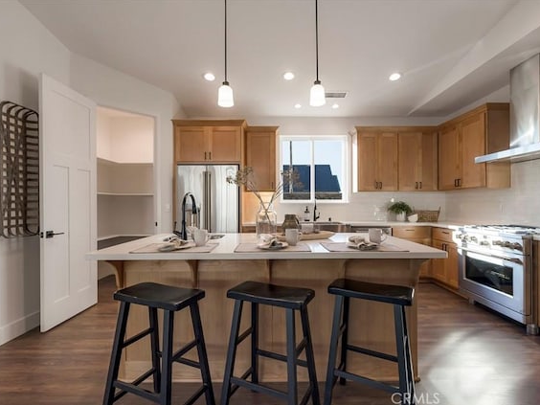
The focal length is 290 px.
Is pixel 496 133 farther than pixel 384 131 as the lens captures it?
No

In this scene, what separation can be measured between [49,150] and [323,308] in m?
2.83

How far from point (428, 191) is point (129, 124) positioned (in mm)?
5142

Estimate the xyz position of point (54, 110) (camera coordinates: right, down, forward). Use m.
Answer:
(-2.07, -0.88, 2.82)

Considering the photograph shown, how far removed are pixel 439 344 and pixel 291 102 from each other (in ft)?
11.8

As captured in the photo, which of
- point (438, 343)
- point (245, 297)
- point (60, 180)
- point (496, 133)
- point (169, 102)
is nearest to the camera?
point (245, 297)

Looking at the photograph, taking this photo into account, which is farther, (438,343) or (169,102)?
(169,102)

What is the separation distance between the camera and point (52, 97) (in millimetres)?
2795

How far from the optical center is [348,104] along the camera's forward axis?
4.51 m

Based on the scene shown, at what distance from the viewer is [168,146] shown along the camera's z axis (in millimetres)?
4275

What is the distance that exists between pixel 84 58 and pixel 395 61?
3573 millimetres

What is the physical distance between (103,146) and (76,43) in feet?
6.57

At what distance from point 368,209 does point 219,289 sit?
3.76 meters

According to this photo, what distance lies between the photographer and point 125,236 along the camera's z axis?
187 inches

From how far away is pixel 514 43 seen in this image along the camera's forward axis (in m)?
2.52

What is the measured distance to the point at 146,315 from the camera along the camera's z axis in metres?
1.96

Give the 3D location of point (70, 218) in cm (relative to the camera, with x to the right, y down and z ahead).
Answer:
(-206, 17, 304)

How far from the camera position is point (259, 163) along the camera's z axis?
4.67m

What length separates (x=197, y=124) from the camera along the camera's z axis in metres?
4.39

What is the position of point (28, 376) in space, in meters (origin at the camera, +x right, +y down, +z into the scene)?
(-1.67, 1.20, 2.03)

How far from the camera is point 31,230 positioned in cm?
280

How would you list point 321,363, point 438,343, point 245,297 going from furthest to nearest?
point 438,343
point 321,363
point 245,297

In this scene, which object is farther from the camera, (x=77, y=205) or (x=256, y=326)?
(x=77, y=205)
